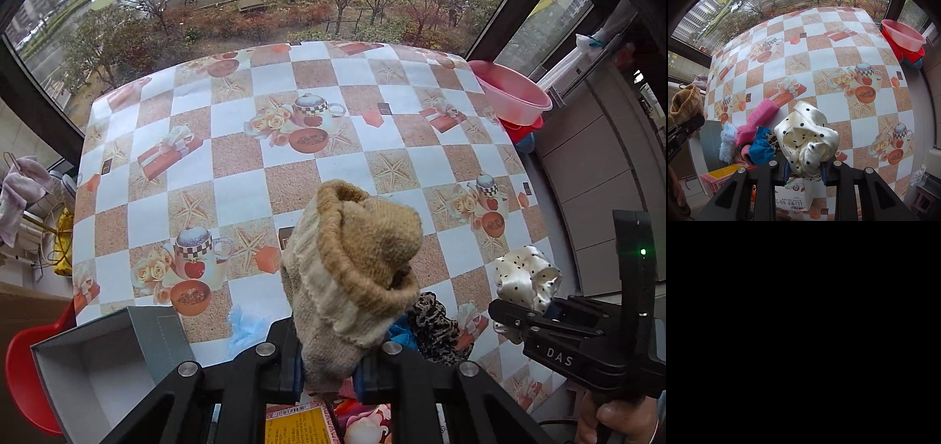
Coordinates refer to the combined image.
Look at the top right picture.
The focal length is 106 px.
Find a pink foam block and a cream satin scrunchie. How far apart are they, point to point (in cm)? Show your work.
Pink foam block: pixel (758, 119), depth ≈ 20.3 cm
Cream satin scrunchie: pixel (807, 135), depth ≈ 8.1 cm
Gap across the image ≈ 9.9 cm
Depth gap = 20.3 − 8.1 = 12.2 cm
Distance = √(gap across the image² + depth gap²) = √(9.9² + 12.2²) = 15.7 cm
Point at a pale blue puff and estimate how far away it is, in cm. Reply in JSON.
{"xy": [727, 140], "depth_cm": 20.3}
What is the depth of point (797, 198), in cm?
15.2
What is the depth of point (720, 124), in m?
0.28
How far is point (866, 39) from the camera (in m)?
0.21
